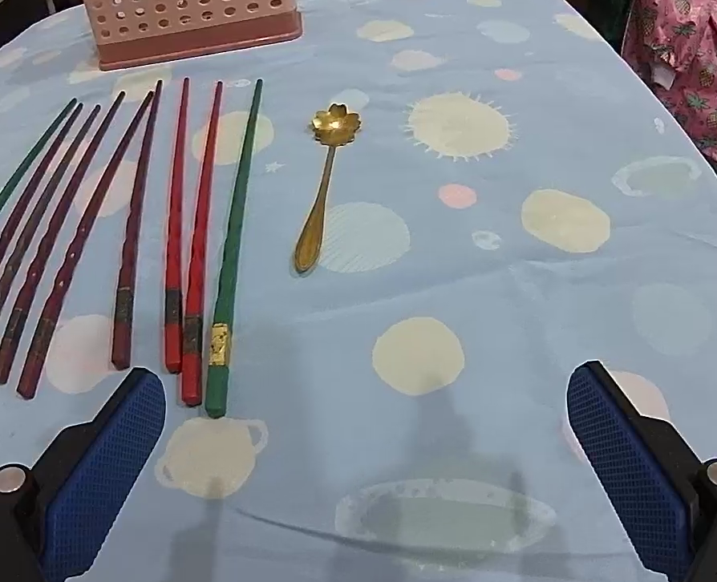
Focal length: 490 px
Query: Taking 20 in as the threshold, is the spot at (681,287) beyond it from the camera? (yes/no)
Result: No.
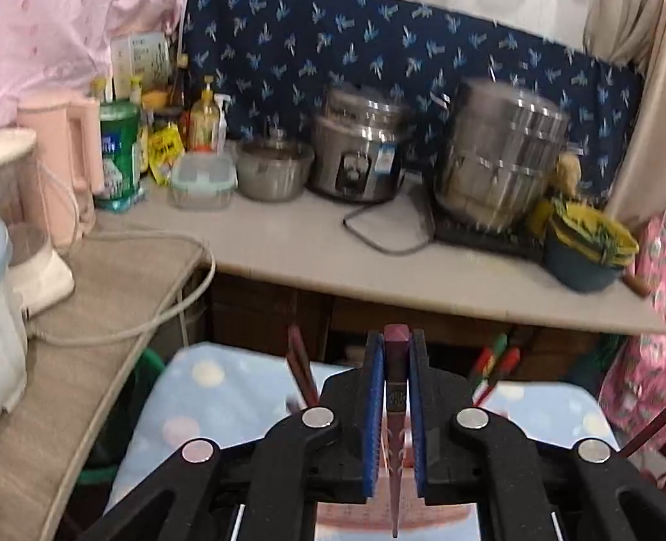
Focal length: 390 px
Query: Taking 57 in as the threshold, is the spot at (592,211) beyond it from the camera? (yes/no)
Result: No.
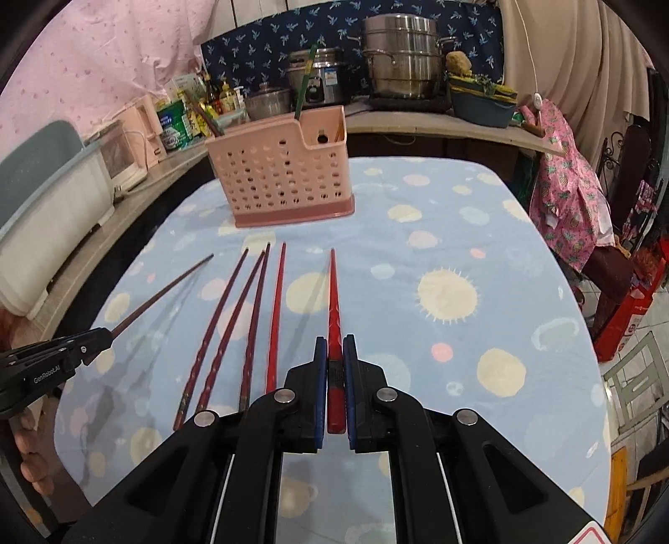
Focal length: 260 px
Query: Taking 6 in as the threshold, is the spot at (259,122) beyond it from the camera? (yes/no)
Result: Yes.
